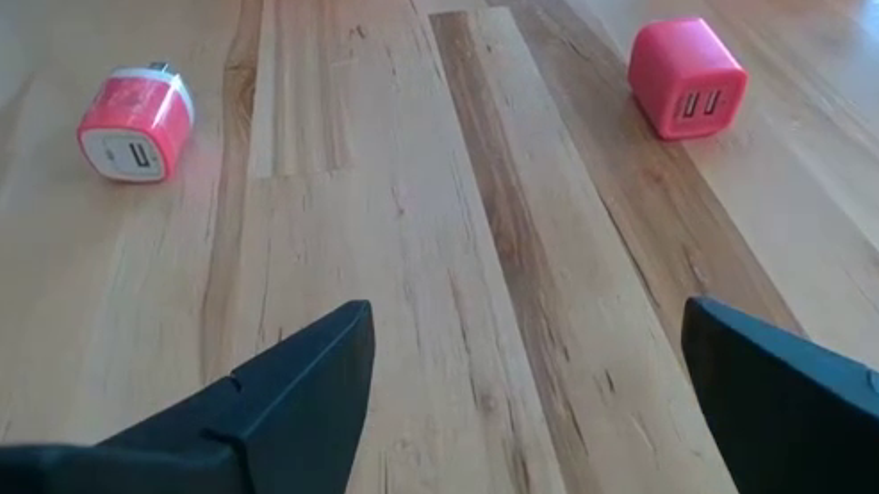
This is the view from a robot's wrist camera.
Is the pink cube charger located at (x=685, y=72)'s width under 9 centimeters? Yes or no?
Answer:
Yes.
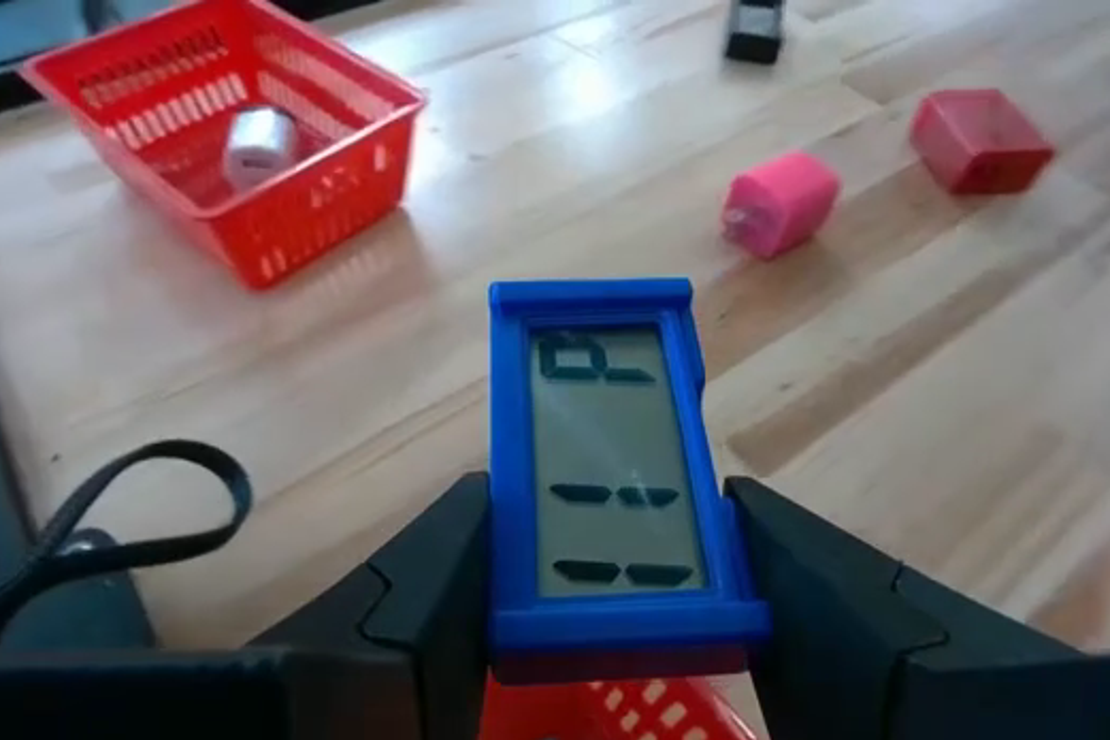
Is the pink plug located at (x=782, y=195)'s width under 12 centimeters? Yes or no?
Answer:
Yes.
